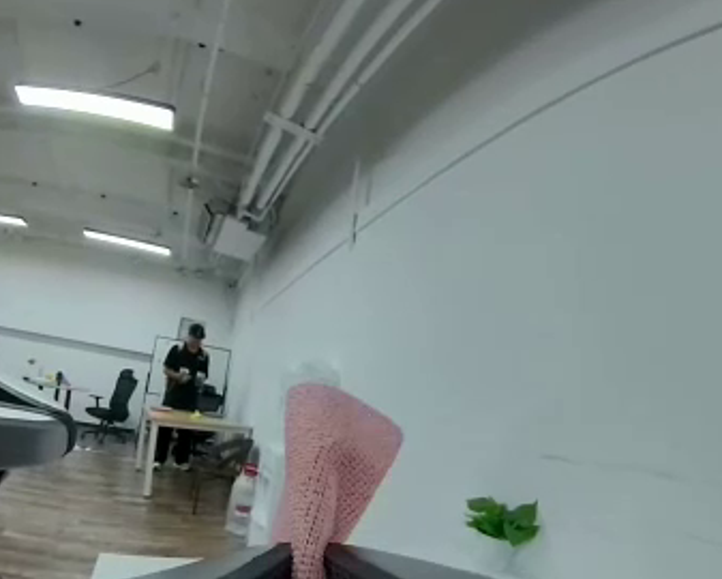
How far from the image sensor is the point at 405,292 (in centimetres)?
141.9

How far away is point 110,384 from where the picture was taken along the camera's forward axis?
157.39 inches

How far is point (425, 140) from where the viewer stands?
1.615 meters

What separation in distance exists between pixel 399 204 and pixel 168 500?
296.4 centimetres

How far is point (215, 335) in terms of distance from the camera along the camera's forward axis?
16.659 ft

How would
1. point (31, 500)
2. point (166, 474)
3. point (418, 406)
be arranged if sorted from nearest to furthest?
point (418, 406) < point (31, 500) < point (166, 474)

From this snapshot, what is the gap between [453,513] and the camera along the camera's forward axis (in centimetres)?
84.0

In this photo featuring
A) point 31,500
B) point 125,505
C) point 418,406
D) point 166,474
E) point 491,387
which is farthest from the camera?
point 166,474

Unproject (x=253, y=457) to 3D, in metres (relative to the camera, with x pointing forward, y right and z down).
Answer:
(2.552, -0.968, 1.493)

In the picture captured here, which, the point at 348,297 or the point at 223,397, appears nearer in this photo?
the point at 348,297

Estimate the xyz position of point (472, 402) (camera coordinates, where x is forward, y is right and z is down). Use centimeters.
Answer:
(95.3, 35.5, 33.4)

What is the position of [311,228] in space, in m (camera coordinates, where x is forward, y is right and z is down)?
(2.746, -0.400, -0.513)

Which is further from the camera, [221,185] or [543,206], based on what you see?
[221,185]

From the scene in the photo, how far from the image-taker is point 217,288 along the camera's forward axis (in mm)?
5375

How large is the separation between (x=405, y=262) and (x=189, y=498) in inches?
110.31

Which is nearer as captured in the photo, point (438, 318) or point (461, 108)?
point (438, 318)

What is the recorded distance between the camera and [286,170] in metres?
2.522

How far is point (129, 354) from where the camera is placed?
430.1cm

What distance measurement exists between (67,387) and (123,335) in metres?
1.362

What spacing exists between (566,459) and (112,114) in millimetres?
2997

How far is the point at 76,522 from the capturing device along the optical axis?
1.327 metres

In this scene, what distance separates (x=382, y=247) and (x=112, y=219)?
4.546 m

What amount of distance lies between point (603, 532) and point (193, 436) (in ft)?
13.719
